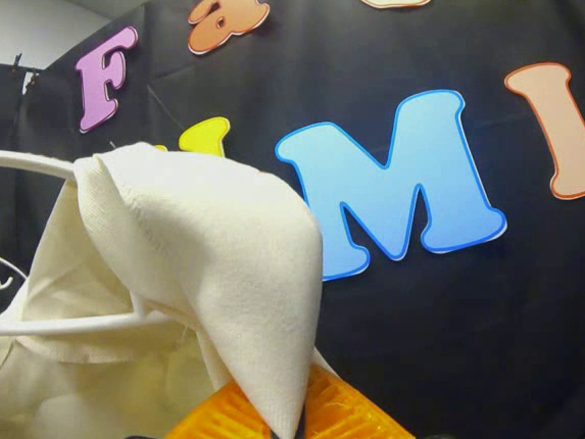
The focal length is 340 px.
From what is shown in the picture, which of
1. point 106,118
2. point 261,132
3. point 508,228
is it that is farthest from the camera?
point 106,118

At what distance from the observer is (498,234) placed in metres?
0.454

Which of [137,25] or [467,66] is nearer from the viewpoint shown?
[467,66]

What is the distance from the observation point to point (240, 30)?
0.617m

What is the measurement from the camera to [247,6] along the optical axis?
0.614 metres

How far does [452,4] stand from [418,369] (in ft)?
2.710

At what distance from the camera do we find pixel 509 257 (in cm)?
45.1

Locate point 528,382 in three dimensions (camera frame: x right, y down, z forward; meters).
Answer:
(0.469, 0.367, 0.439)

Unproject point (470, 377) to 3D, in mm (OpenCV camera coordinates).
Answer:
(331, 332, 473)

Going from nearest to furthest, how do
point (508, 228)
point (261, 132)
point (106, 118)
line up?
point (508, 228) < point (261, 132) < point (106, 118)

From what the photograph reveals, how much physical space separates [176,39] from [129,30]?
21.0 cm

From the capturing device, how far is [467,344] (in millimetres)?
475

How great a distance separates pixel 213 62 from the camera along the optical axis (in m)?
0.637

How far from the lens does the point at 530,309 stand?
440 mm

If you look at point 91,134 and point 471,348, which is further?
point 91,134

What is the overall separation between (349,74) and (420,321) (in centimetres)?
51.4

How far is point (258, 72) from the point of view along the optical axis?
1.973 feet

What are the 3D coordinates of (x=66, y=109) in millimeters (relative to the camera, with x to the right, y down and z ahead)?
(-689, -380, 767)

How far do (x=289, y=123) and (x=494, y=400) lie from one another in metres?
0.744

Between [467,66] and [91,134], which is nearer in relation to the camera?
[467,66]

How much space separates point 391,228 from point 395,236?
0.65 inches

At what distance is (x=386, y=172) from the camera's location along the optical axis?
0.512 m

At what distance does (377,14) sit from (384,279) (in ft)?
1.929
